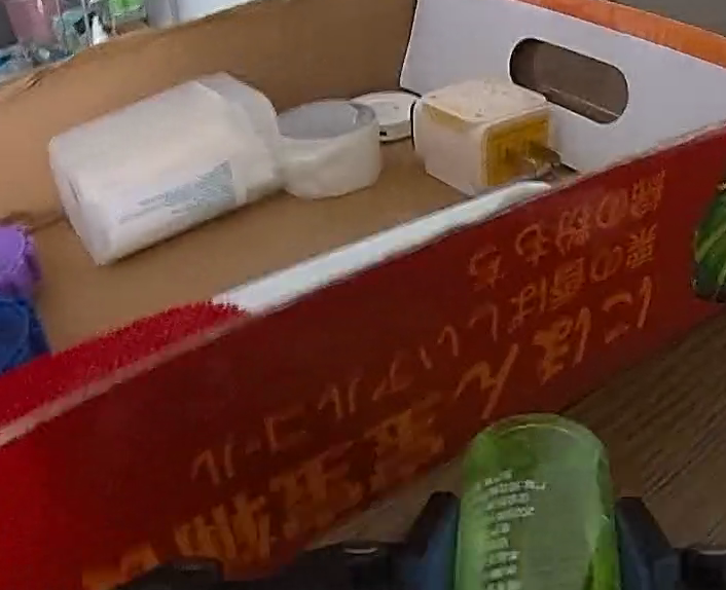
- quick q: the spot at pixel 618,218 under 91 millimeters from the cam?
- no
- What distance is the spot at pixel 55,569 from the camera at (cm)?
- ~12.5 centimeters
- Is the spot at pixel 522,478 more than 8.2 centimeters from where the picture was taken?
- yes
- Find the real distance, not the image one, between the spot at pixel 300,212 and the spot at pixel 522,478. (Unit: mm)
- ~189 millimeters
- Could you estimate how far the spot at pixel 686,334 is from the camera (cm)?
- ~21.6 centimeters
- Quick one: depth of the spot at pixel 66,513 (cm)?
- ~12.2 centimeters
